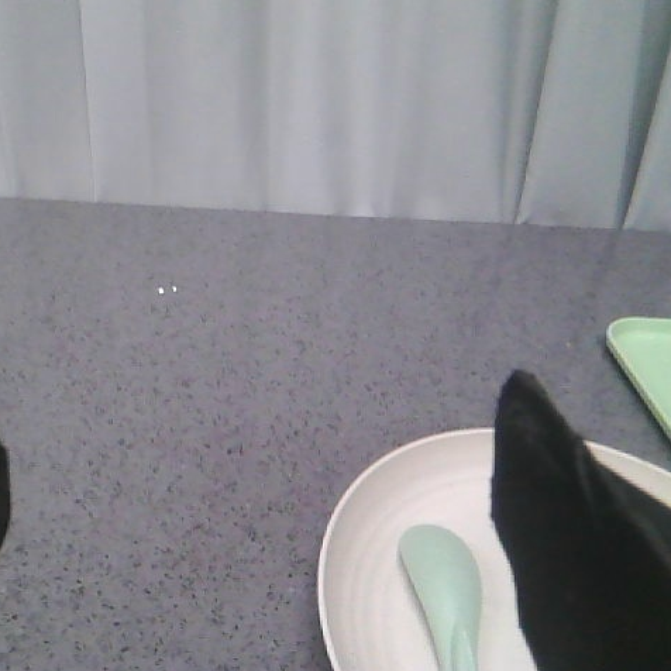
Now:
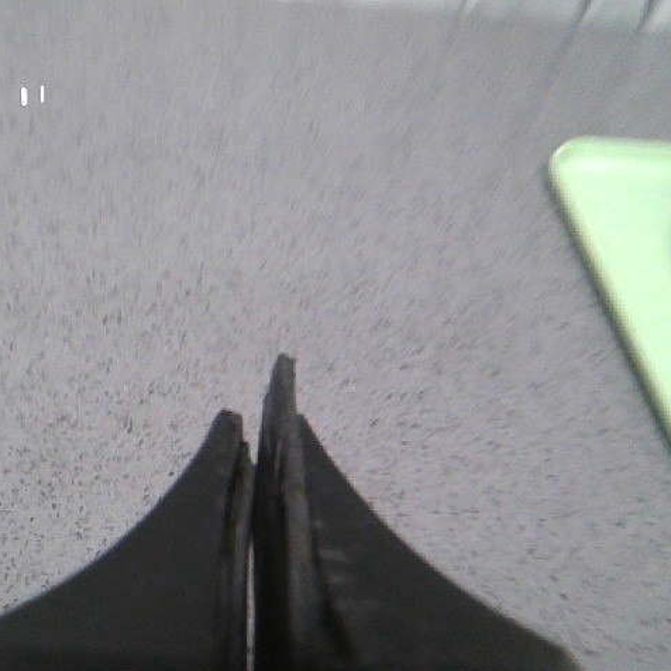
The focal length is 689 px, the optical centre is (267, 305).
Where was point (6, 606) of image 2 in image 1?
[157, 670]
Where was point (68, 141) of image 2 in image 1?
[195, 321]
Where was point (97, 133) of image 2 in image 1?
[218, 315]
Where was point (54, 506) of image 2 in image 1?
[194, 594]
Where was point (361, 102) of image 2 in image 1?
[434, 290]
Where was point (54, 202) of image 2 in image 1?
[185, 365]
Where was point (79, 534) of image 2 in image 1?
[216, 617]
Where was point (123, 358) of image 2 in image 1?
[245, 481]
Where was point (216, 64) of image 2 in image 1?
[310, 264]
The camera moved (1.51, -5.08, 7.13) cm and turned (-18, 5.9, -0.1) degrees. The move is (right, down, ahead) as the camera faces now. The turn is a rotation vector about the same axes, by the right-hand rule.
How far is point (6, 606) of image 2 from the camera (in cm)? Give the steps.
In image 1: (157, 670)
Lens distortion: small
Corrected for the turn = (157, 670) rotated by (18, -5.9, 0.1) degrees = (97, 430)
Disparity in y = 430 - 606 = -176 px
Pixels from centre = 430 - 305 = 125 px
Depth = (focal length * move down - pixels from centre * move ahead) / disparity = (689 * (-5.08) - 125 * 7.13) / (-176) = (-3500.12 - 891.25) / (-176) = -4391.37 / (-176) = 25.0 cm
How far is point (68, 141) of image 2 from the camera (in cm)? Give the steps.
In image 1: (195, 321)
Lens distortion: small
Corrected for the turn = (195, 321) rotated by (18, -5.9, 0.1) degrees = (117, 97)
Disparity in x = 117 - 68 = 49 px
Pixels from centre = 117 - 267 = -150 px
Depth = (focal length * move right - pixels from centre * move ahead) / disparity = (689 * 1.51 - (-150) * 7.13) / 49 = (1040.39 - (-1069.5)) / 49 = 2109.89 / 49 = 43.1 cm
